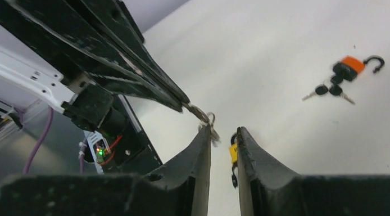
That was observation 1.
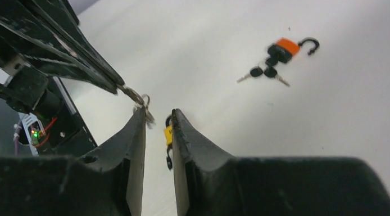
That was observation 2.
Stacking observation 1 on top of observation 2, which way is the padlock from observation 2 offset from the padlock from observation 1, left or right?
left
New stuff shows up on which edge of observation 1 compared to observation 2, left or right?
left
